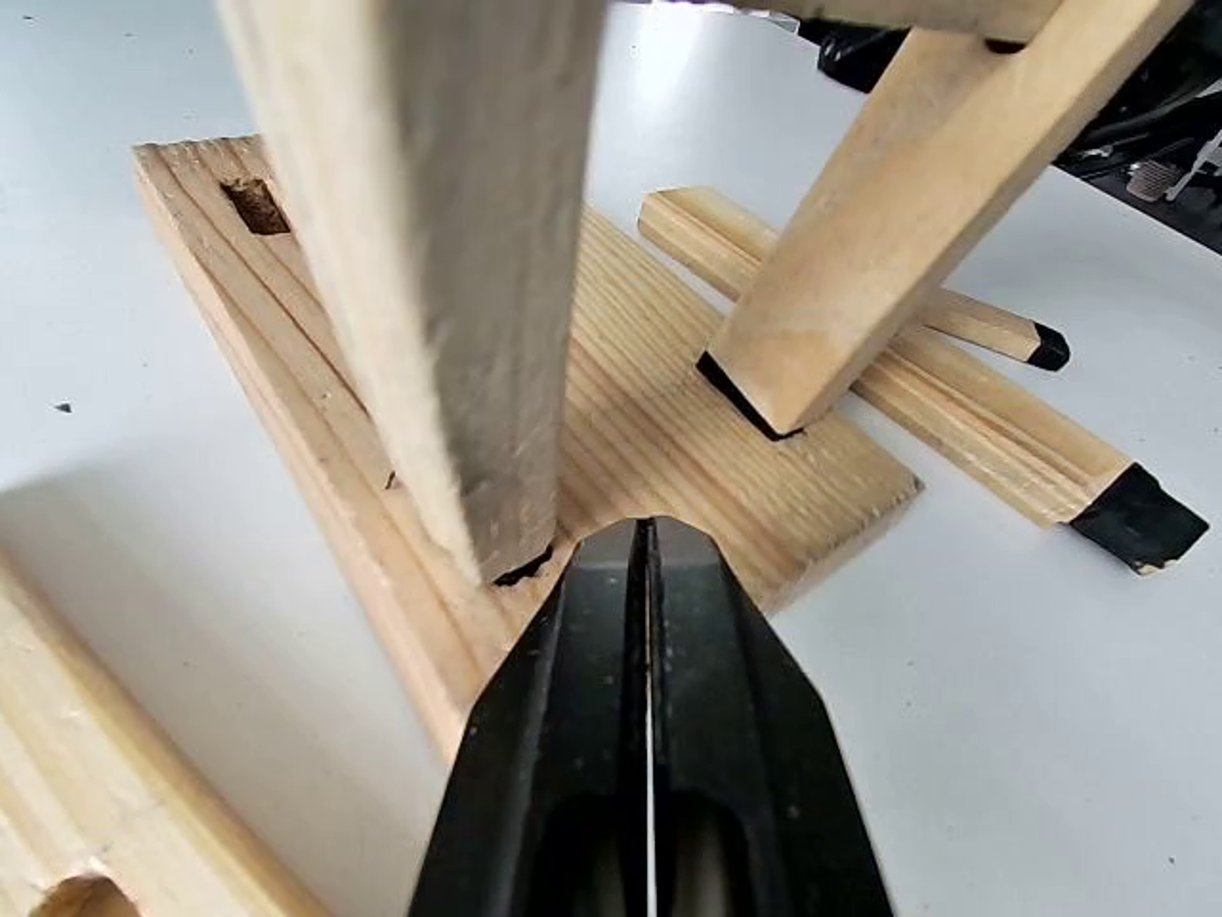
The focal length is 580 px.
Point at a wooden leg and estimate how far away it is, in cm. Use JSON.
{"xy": [961, 125], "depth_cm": 11.5}
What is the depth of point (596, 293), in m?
0.194
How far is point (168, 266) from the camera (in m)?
0.189
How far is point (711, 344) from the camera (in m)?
0.177
